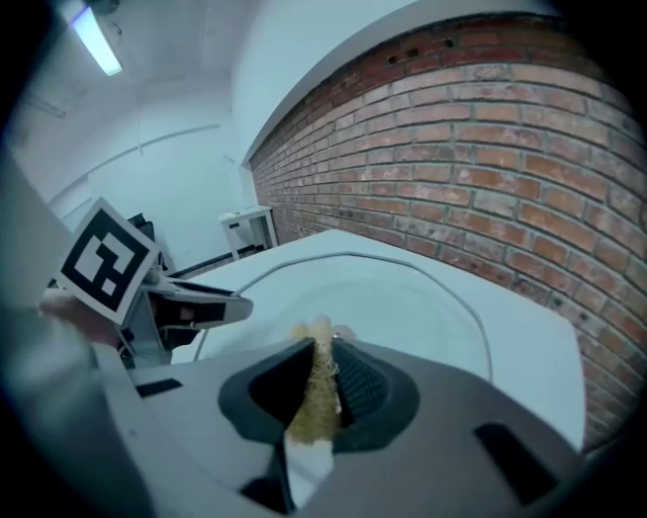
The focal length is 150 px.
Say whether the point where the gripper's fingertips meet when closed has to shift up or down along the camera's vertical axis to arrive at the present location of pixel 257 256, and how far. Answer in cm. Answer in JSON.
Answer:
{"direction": "up", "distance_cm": 7.3}

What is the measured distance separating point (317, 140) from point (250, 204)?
1.845 metres

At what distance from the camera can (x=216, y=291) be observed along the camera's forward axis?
0.577 feet

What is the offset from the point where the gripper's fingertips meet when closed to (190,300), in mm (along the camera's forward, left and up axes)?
(7, 116, 18)

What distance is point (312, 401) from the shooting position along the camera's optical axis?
8.6 cm

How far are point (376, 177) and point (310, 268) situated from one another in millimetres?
421

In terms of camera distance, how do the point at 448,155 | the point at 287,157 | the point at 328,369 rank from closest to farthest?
the point at 328,369, the point at 448,155, the point at 287,157

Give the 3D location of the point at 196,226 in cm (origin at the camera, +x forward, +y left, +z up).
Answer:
(192.0, 194.4, 56.0)

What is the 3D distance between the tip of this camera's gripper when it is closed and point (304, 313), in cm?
15.0

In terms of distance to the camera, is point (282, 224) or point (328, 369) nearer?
point (328, 369)

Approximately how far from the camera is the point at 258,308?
267 mm

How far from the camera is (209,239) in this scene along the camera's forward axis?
6.871ft

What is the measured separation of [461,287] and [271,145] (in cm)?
158.2

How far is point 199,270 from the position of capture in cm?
211.9

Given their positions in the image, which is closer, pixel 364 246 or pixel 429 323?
pixel 429 323

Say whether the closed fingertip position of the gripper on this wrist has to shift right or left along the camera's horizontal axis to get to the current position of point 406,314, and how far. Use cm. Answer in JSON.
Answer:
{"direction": "right", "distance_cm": 14.0}

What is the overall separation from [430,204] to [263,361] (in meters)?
0.530

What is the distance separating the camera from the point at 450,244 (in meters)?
0.379

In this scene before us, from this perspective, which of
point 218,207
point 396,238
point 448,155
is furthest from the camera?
point 218,207

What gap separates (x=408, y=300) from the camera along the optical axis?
0.246 metres

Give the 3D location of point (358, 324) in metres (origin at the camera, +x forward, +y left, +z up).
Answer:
(0.220, -0.052, -0.093)

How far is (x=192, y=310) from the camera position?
115 millimetres

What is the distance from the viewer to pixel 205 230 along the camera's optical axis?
79.31 inches

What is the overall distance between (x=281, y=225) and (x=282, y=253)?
119.1 cm

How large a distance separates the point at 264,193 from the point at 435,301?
1976 millimetres

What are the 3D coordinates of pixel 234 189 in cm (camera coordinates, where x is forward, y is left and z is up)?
(200.4, 136.0, 110.7)

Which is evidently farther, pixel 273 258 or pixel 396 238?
pixel 396 238
